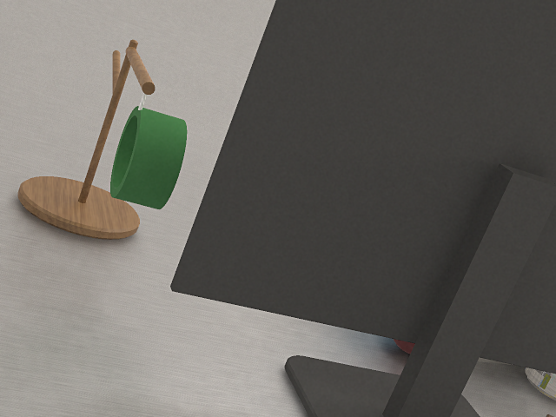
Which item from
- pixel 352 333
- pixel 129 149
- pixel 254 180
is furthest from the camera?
pixel 352 333

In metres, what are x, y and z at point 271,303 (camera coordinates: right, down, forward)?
(-0.006, 0.084, 0.795)

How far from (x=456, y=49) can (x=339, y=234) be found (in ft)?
0.610

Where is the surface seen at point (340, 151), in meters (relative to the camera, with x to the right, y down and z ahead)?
(0.053, -0.048, 0.755)

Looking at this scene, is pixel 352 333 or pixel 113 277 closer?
pixel 113 277

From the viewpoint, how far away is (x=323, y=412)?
836mm

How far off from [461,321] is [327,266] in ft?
0.456

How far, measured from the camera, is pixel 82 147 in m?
1.348

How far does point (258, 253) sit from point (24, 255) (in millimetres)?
295

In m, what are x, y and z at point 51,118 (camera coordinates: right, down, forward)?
(-0.359, -0.143, 1.426)

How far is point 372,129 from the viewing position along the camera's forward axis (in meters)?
0.756

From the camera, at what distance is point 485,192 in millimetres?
811

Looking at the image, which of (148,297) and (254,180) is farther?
(148,297)

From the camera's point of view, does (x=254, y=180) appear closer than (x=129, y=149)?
Yes

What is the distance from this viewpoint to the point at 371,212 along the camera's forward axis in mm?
786

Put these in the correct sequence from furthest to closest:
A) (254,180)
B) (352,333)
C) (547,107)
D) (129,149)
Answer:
1. (352,333)
2. (129,149)
3. (547,107)
4. (254,180)

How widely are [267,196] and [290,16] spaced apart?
0.494 feet

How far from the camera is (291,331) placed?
1005 millimetres

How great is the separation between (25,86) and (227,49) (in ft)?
4.414

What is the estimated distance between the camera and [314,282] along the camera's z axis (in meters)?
0.799

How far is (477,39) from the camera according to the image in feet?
2.460

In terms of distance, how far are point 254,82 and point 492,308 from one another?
31.4 centimetres

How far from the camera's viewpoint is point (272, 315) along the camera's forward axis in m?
1.025
